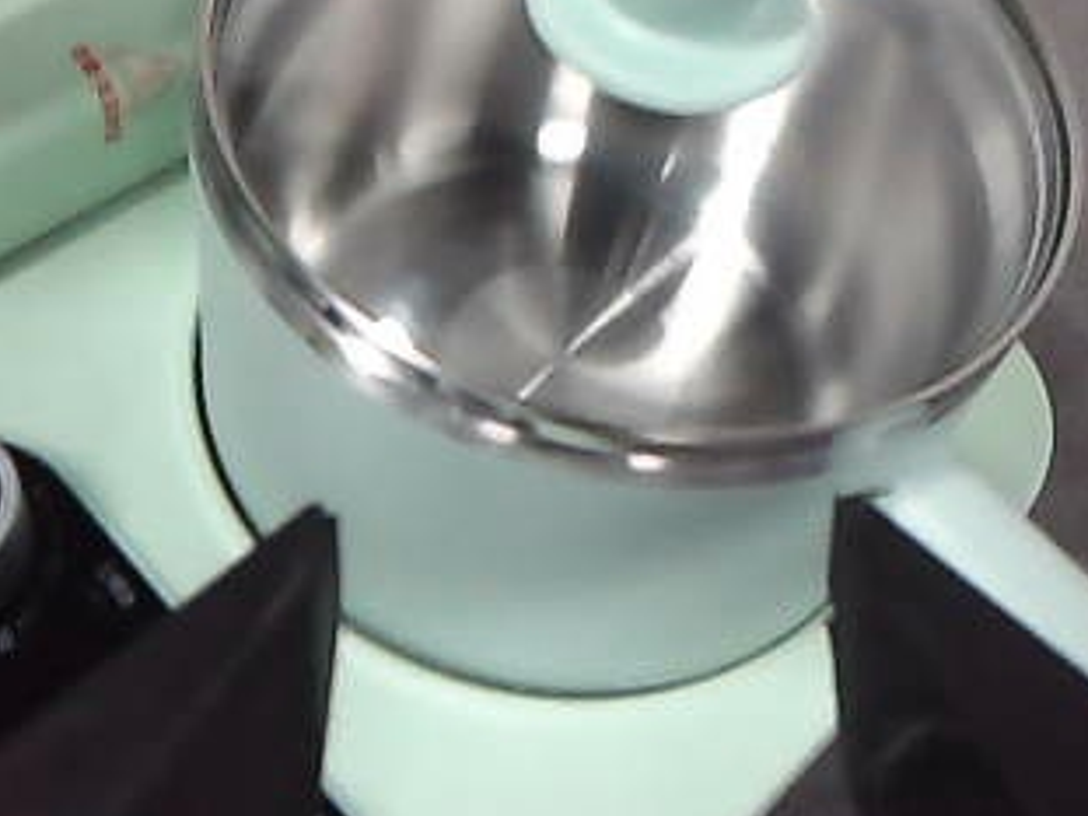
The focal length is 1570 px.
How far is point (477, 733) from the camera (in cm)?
29.0
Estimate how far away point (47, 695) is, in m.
0.280
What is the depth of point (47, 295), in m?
0.334
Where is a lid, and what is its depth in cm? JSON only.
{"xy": [774, 183], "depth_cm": 32.2}
